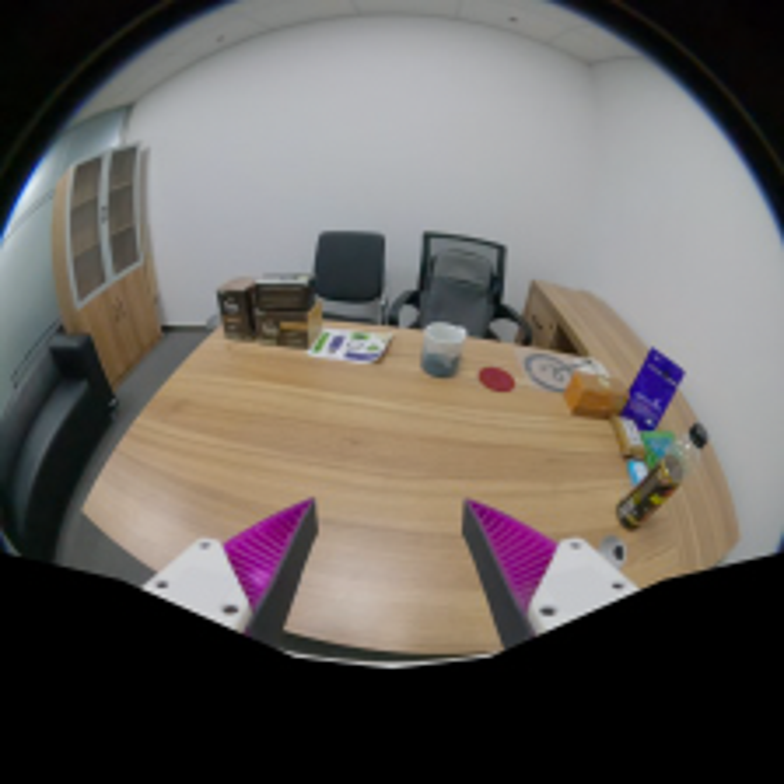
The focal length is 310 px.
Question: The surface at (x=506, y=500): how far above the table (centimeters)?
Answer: 0.0 cm

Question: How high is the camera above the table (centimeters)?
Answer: 40.2 cm

